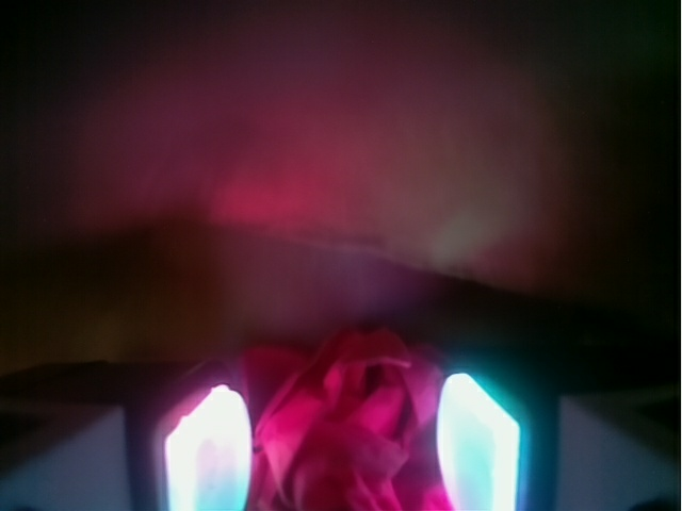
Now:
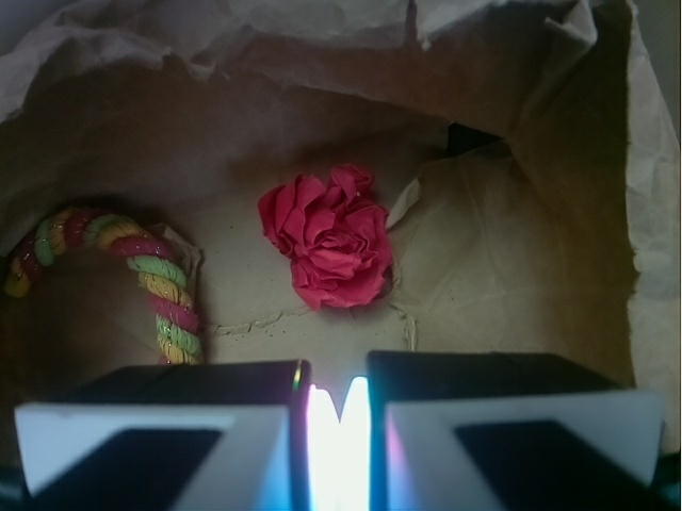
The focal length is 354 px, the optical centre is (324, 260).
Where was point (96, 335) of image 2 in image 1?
out of view
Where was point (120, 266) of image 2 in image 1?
out of view
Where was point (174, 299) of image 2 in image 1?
out of view
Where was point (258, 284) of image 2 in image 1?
out of view
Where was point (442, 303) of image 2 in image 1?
out of view
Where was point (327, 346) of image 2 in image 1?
out of view
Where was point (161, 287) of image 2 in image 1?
out of view
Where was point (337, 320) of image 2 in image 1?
out of view
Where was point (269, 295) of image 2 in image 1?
out of view
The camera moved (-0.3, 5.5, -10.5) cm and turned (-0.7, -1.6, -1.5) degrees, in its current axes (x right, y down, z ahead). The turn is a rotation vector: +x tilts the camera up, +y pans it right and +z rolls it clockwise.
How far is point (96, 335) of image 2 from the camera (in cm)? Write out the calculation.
Same point in image 1: out of view, so can't triangulate
Depth ≈ 17.0 cm
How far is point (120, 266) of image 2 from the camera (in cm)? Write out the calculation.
Same point in image 1: out of view, so can't triangulate
Depth ≈ 17.2 cm
